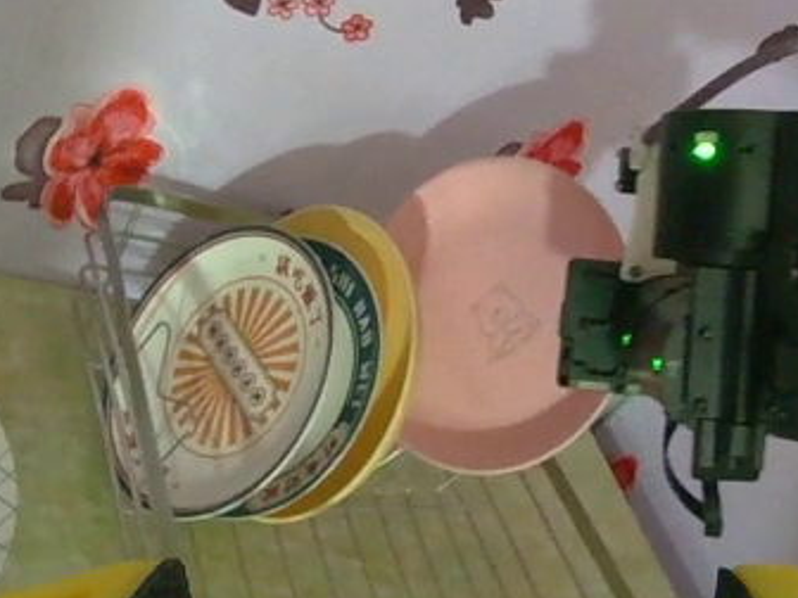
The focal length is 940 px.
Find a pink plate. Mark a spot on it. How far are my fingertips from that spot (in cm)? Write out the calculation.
Where the fingertips would meet: at (452, 551), depth ~ 9.5 cm
Pink plate: at (492, 231), depth ~ 62.2 cm
Ahead = object depth - fingertip depth = 62.2 - 9.5 = 52.7 cm
Right of the fingertips ~ 3.3 cm
Down from the fingertips ~ -4.9 cm
Distance = sqrt(ahead**2 + right**2 + down**2) = sqrt(52.7**2 + 3.3**2 + (-4.9)**2) = 53.0 cm
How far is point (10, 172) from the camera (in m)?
0.59
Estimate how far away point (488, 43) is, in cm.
65.3
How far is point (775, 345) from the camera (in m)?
0.33
